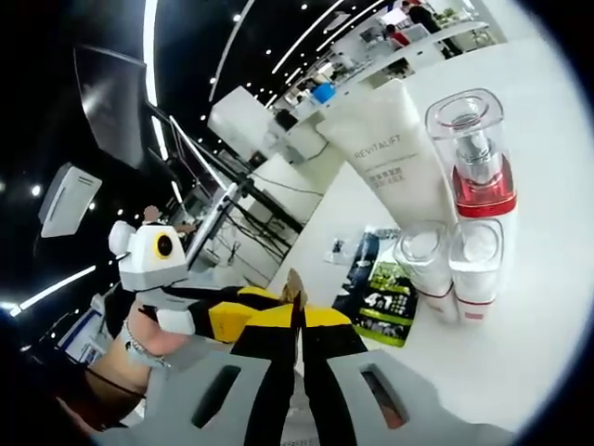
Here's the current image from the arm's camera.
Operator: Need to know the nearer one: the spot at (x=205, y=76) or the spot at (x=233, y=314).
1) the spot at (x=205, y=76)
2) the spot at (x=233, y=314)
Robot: 2
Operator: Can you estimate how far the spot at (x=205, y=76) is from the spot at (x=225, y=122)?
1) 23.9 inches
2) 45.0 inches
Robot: 2
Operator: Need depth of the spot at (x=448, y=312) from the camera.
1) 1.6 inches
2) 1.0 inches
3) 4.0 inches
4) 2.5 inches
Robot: 3
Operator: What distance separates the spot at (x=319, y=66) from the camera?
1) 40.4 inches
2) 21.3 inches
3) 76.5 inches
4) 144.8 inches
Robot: 4
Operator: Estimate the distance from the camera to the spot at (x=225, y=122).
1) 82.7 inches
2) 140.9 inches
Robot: 2
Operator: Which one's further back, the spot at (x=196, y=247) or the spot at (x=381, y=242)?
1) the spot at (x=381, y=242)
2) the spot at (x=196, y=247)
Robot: 2
